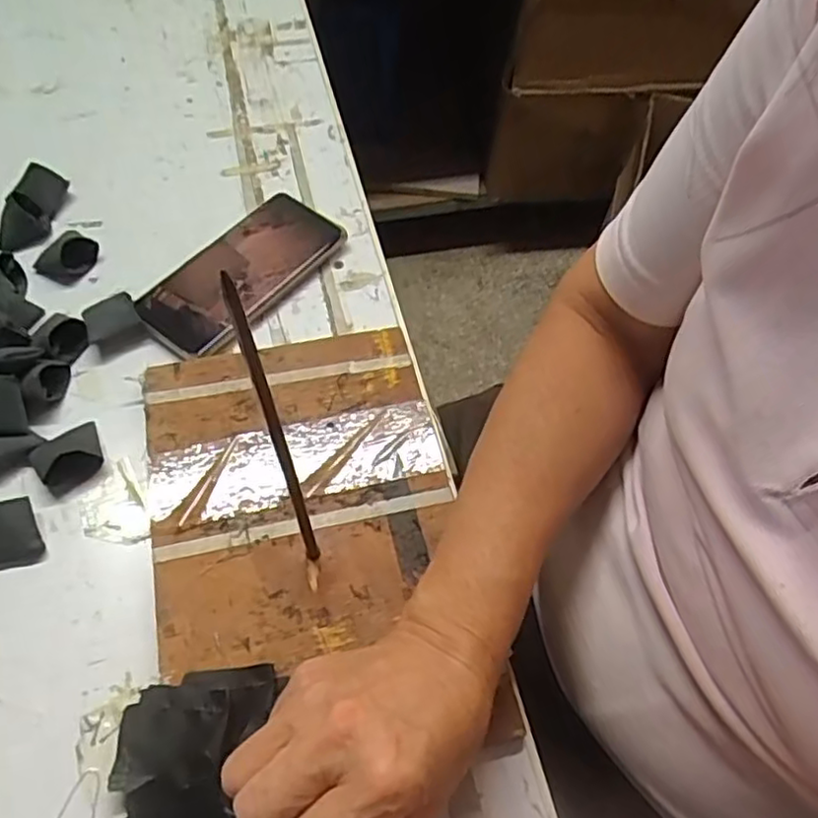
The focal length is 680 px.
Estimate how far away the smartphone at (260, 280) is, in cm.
50.8
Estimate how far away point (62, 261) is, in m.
0.503
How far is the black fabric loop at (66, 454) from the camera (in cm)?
41.9
